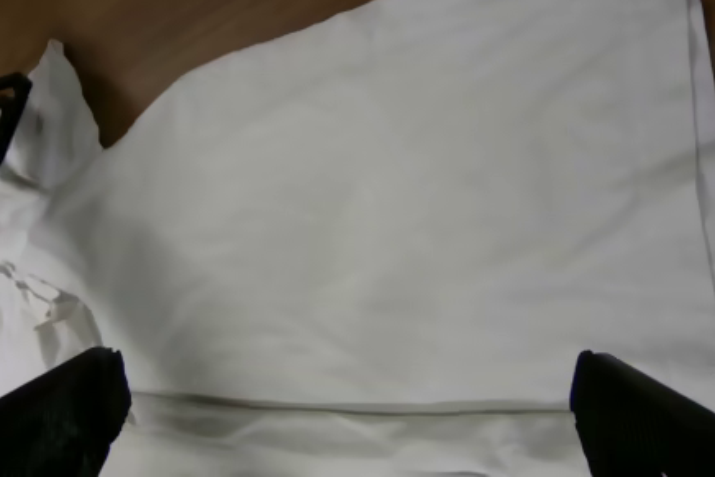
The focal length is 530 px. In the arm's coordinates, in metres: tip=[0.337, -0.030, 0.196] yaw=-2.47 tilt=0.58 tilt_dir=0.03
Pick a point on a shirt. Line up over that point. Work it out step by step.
Shirt: at (404, 199)
Spot straight below the gripper: (536, 217)
Offset right in the picture ≈ -0.075 m
Offset up in the picture ≈ 0.004 m
Picture right, in the arm's axes = (cos(yaw), sin(yaw)) = (cos(-2.47), sin(-2.47)) = (-0.783, -0.622)
Picture up, in the arm's axes = (-sin(yaw), cos(yaw)) = (0.622, -0.783)
Move = offset right × picture right + offset up × picture up = -0.075 × (-0.783, -0.622) + 0.004 × (0.622, -0.783) = (0.061, 0.044) m
Goal = tip + move = (0.337, -0.030) + (0.061, 0.044) = (0.398, 0.014) m
Length of the move = √(0.061² + 0.044²) = 0.075 m
Lined up before the move (within 0.02 m)? 0.075 ≥ 0.02, so no
